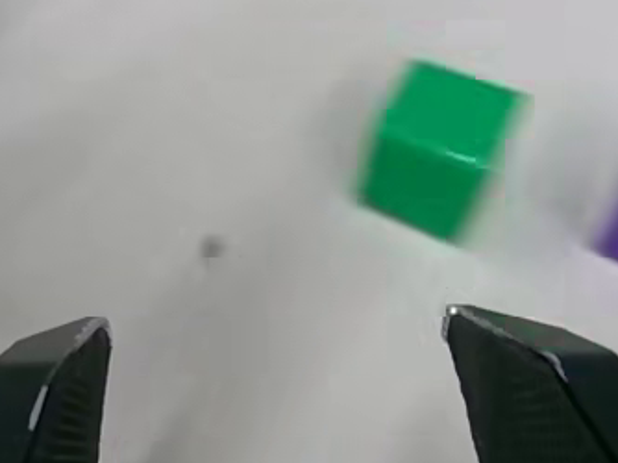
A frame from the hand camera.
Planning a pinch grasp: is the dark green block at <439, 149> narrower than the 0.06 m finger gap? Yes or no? yes
